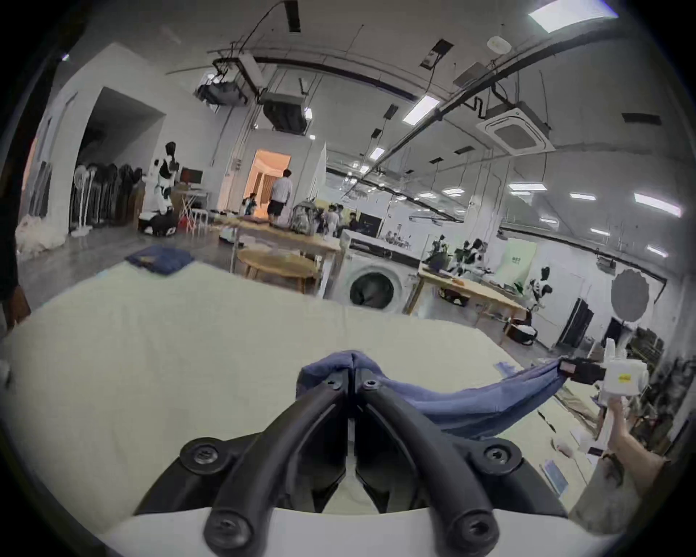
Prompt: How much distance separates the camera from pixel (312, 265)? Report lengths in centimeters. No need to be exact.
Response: Around 194 centimeters

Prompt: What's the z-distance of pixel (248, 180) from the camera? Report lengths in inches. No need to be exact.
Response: Around 210 inches

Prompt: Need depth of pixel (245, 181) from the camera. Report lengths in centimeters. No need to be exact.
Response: Around 529 centimeters

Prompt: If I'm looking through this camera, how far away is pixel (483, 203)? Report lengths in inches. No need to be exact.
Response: Around 222 inches

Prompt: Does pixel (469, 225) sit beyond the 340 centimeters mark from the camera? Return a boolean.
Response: True

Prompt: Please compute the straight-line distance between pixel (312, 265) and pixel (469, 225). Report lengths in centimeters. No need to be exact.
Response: Around 631 centimeters

